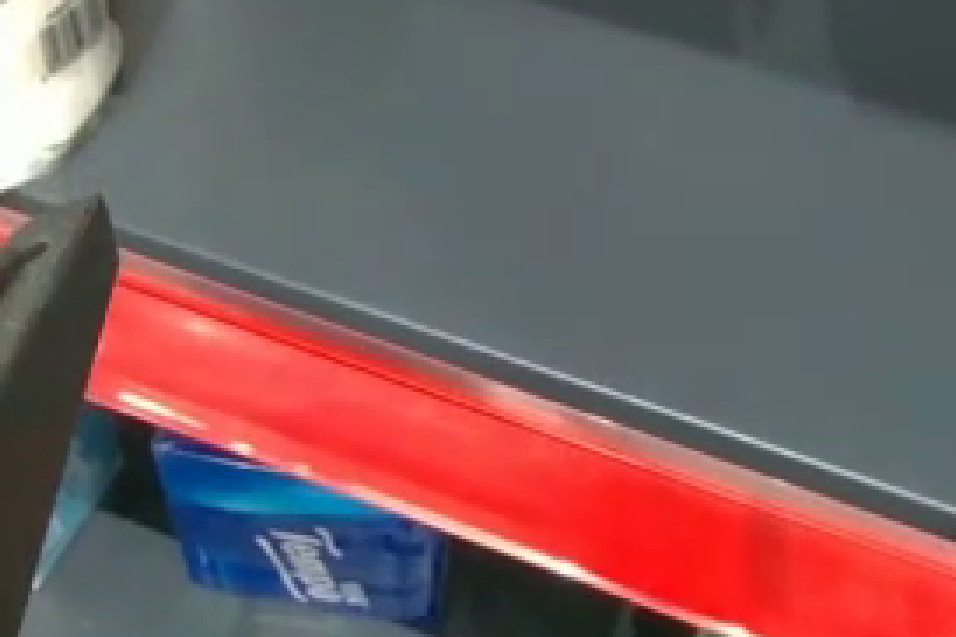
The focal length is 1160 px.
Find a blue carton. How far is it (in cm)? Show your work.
Pixel: (288, 540)
Edges: (168, 502), (438, 600)
Size in pixels = √((438 - 168)² + (600 - 502)²) = 287 px
True size ≈ 15.7 cm
Distance from the camera = focal length × true size / size in pixels = 1160 × 15.7 / 287 = 63.5 cm
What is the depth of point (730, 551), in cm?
26.6
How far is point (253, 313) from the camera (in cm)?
28.0
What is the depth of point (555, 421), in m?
0.27
